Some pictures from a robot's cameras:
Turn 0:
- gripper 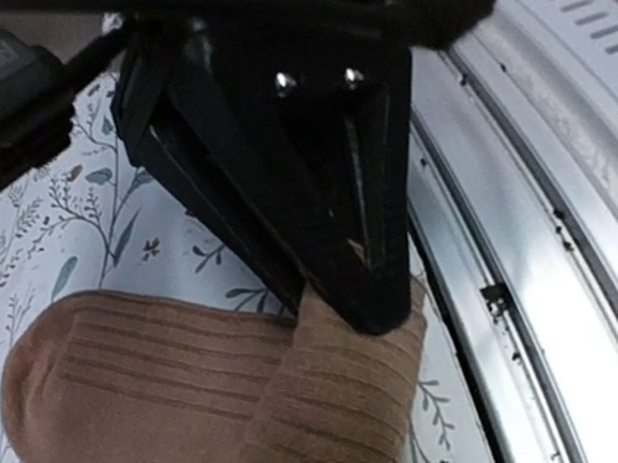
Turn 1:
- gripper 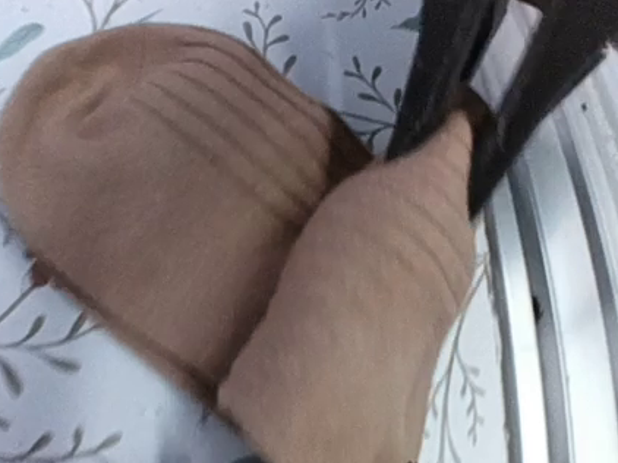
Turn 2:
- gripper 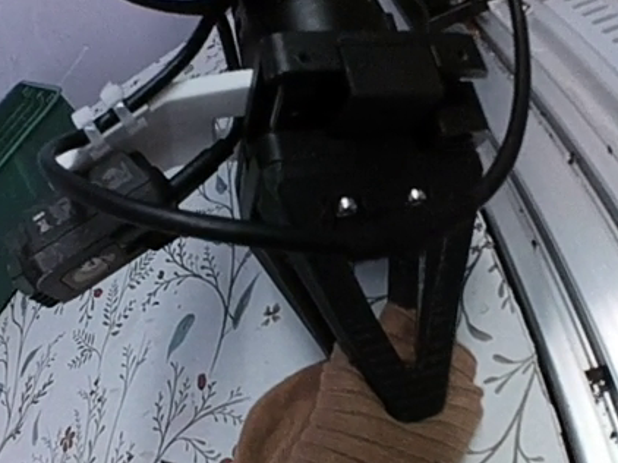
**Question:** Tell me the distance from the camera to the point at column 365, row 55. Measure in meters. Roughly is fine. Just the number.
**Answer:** 0.12

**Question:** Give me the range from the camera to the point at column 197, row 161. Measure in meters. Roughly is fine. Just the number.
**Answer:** 0.15

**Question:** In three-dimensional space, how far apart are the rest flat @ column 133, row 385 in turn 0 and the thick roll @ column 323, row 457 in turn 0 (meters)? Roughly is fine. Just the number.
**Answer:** 0.09

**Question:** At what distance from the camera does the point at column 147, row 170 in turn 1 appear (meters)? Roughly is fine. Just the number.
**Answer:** 0.12

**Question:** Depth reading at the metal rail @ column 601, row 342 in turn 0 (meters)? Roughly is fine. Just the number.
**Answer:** 0.12

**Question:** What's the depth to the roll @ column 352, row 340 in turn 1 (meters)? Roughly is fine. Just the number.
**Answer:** 0.08

